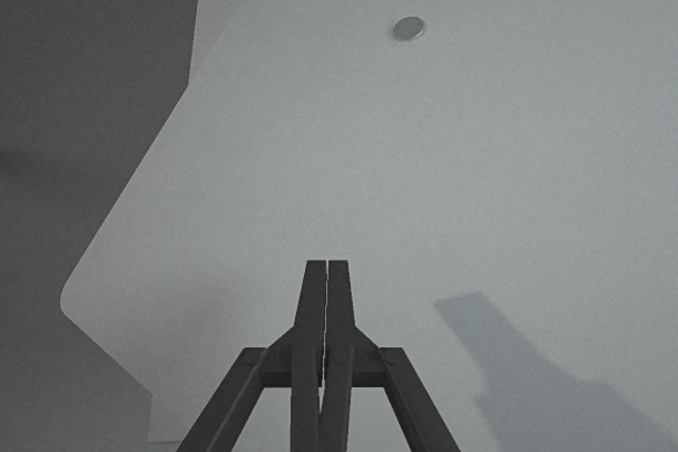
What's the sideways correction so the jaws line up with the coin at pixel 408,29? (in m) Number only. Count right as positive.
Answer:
+0.053
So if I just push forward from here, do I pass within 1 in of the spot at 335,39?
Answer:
No
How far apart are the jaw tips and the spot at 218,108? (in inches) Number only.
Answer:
7.3
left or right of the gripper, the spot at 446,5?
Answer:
right
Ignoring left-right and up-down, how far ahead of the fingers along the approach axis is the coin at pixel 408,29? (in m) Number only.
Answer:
0.160
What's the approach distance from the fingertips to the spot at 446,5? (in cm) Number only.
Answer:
17.0
